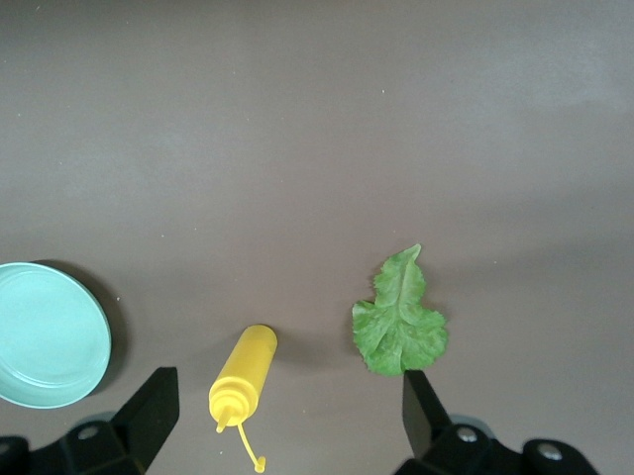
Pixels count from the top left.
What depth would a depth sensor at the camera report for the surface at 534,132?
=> 43.5cm.
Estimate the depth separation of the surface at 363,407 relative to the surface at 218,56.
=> Looks like 7.6cm.
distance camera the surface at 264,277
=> Roughly 48.1cm.
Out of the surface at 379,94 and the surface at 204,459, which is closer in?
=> The surface at 379,94 is closest.
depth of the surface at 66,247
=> Depth: 48.4cm.
